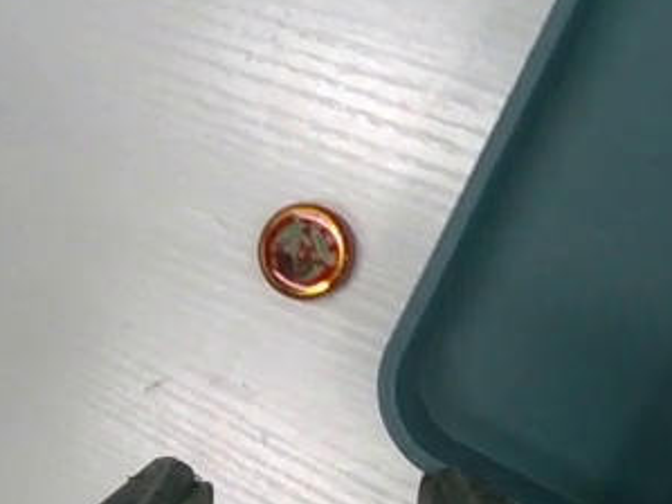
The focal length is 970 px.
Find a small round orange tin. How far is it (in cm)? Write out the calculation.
Pixel: (304, 250)
Endpoints: (306, 203), (306, 298)
Apparent span = 298 - 203 = 95 px
Real span: about 2.5 cm
Depth = focal length * real span / apparent span = 970 * 2.5 / 95 = 25.5 cm
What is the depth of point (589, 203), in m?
0.246
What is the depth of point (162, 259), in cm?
27.7
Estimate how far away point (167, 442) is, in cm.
28.1
